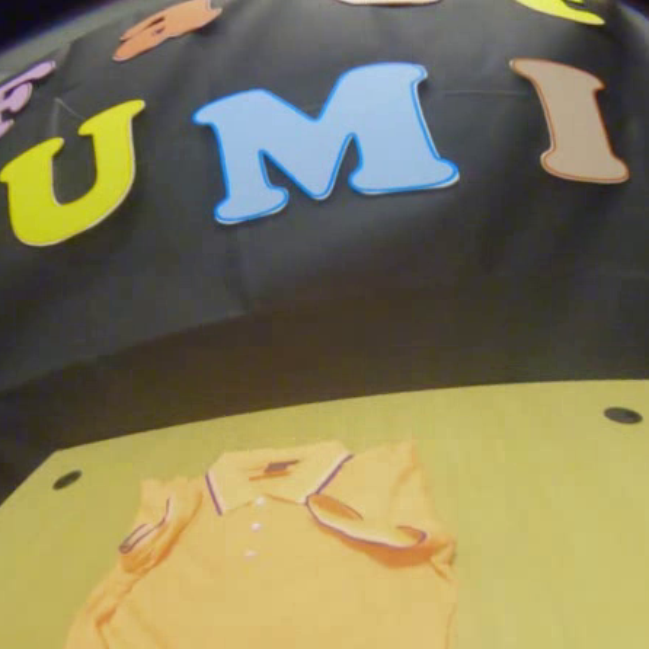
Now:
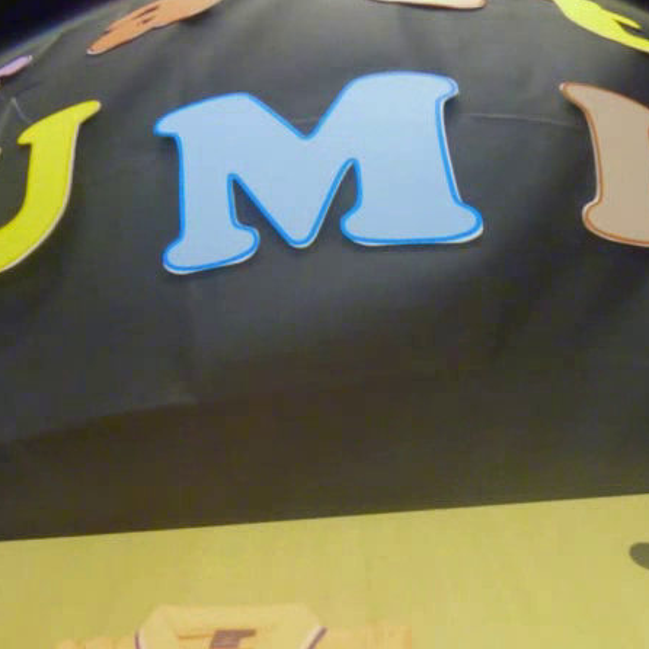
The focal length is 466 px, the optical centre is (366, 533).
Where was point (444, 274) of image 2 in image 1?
[433, 212]
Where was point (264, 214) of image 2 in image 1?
[289, 177]
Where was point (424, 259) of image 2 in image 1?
[415, 202]
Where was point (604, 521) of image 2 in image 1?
[589, 395]
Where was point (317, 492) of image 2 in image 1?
[348, 381]
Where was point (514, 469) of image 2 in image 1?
[507, 358]
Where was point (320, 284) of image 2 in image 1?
[338, 225]
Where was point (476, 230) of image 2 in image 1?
[454, 177]
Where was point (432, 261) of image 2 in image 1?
[422, 202]
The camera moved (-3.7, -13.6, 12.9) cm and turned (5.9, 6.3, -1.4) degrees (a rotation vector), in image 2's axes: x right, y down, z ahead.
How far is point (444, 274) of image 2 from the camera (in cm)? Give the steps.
Same point in image 1: (433, 212)
Lens distortion: too large to triangulate
Depth by eye ≈ 41.4 cm
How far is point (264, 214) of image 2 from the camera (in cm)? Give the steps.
Same point in image 1: (289, 177)
Lens distortion: too large to triangulate
Depth by eye ≈ 36.9 cm
